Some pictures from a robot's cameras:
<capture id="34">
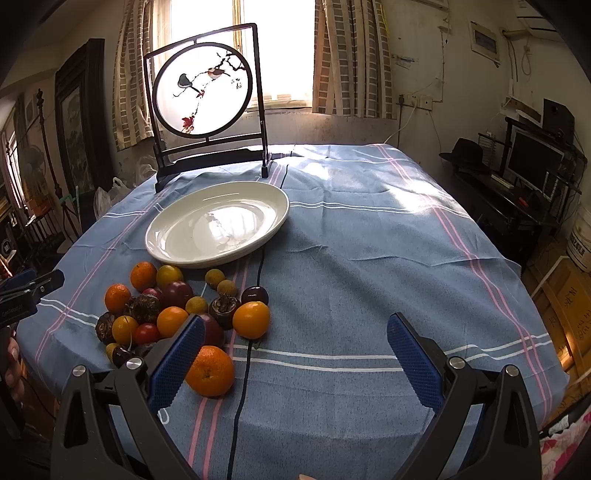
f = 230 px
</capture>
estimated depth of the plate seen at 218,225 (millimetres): 380
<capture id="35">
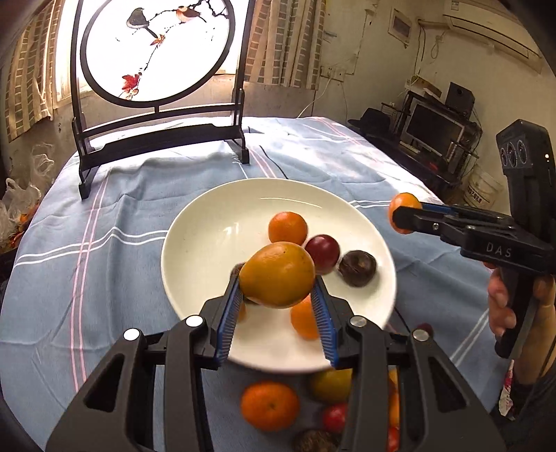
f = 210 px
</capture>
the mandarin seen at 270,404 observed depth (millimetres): 111
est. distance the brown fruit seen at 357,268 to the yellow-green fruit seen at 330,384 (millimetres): 126
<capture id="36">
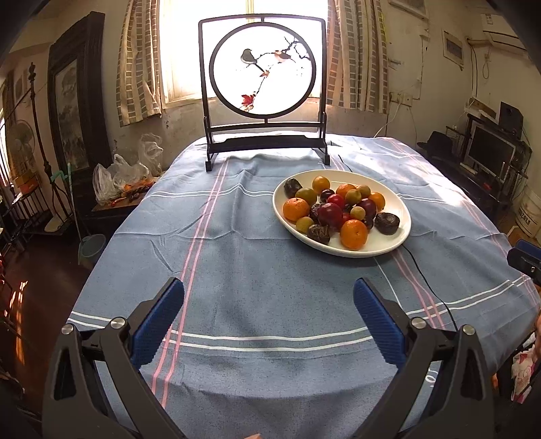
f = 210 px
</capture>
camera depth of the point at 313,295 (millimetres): 246
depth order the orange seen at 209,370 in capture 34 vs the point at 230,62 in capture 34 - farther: point at 230,62 in capture 34
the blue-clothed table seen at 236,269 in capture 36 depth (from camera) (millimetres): 279
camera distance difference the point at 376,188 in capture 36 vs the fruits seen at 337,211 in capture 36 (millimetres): 103
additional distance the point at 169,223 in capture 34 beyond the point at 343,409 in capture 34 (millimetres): 238
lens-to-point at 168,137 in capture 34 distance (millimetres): 1192
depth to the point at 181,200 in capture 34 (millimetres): 424
